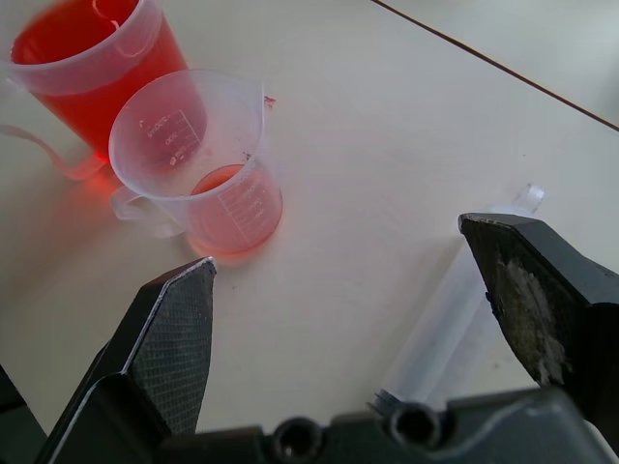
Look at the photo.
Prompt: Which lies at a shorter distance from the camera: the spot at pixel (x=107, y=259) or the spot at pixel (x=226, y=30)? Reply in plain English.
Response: Out of the spot at pixel (x=107, y=259) and the spot at pixel (x=226, y=30), closest to the camera is the spot at pixel (x=107, y=259).

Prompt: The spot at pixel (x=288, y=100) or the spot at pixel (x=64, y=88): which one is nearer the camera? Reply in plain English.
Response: Comparing the spot at pixel (x=288, y=100) with the spot at pixel (x=64, y=88), the nearer to the camera is the spot at pixel (x=64, y=88).

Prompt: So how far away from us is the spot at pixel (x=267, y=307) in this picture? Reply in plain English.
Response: The camera is separated from the spot at pixel (x=267, y=307) by 23.1 cm.

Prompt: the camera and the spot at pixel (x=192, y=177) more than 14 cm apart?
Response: Yep

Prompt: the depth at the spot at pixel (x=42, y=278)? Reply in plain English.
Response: Along the camera's viewing axis, the spot at pixel (x=42, y=278) is 24.7 cm out.

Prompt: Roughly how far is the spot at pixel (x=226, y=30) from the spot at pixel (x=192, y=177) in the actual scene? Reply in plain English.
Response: The spot at pixel (x=192, y=177) lies at a distance from the spot at pixel (x=226, y=30) of about 15.8 cm.

